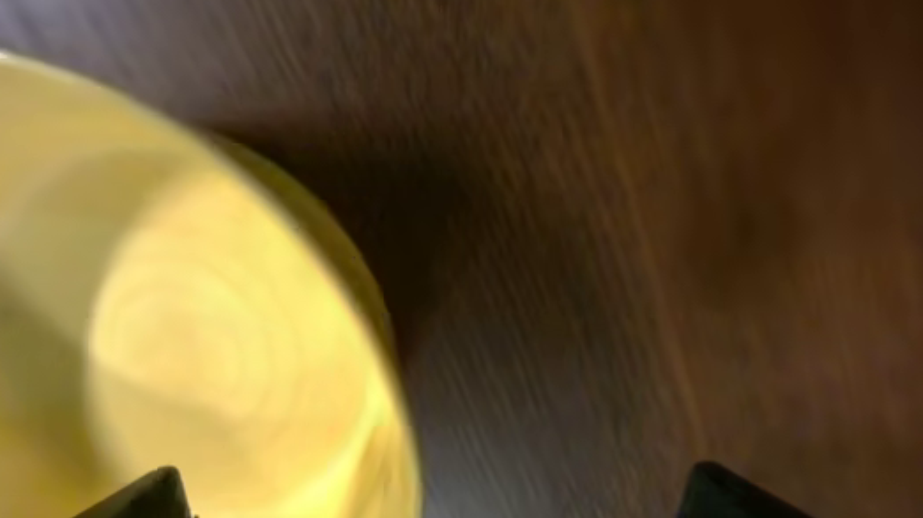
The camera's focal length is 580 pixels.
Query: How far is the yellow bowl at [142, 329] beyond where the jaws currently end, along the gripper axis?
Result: ~4.1 cm
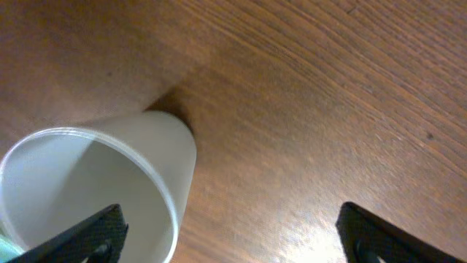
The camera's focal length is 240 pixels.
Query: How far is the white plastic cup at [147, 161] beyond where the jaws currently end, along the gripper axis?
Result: ~0.9 cm
